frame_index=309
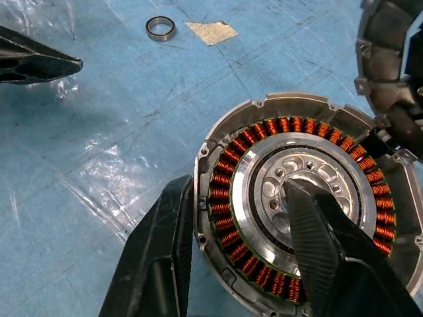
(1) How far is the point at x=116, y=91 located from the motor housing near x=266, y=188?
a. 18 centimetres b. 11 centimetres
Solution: b
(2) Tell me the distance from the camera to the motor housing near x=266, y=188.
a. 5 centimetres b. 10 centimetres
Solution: b
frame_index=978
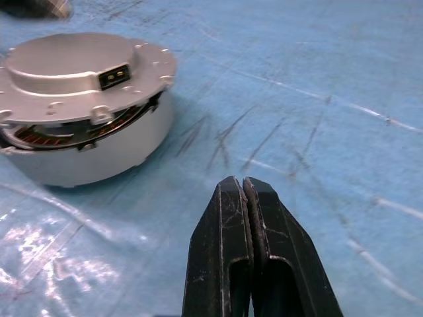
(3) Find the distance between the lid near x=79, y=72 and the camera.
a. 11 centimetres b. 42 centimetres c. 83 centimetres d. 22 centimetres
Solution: a
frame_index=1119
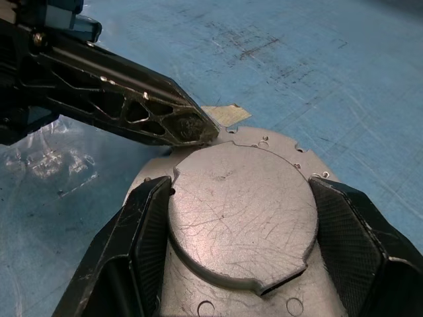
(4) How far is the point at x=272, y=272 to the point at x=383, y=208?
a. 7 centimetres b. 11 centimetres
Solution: b
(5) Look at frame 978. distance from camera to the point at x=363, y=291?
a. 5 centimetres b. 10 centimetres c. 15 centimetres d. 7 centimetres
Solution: b
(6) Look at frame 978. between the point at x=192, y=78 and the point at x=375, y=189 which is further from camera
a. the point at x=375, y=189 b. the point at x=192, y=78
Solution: b
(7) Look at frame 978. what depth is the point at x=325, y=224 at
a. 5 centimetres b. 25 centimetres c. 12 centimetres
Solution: c
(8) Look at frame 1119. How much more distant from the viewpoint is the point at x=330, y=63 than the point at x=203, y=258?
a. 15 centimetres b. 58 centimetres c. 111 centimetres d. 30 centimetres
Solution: a
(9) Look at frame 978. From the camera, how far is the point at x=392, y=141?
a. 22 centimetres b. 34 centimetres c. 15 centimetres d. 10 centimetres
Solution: c
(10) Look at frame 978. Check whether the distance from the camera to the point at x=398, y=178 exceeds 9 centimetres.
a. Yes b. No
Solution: a
